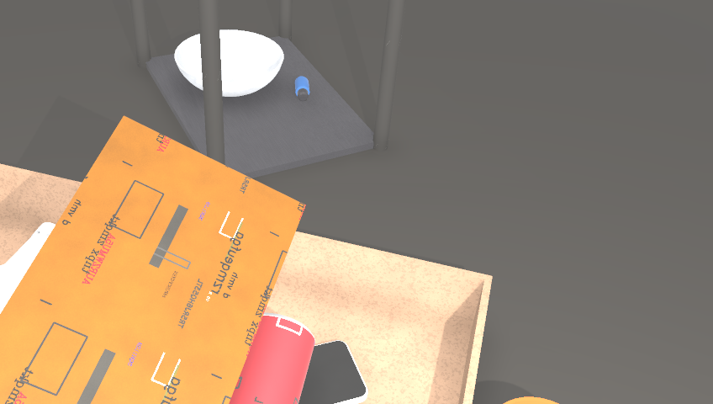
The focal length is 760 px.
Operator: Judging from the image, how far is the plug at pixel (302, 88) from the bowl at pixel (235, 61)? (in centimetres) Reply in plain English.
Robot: 13.0 cm or so.
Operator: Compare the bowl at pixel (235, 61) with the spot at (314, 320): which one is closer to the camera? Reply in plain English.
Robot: The spot at (314, 320), by the look of it.
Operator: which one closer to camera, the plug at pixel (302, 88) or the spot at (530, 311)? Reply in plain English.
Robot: The nearer one is the spot at (530, 311).
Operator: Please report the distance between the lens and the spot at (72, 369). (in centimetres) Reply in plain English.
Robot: Somewhere near 53.8 cm.
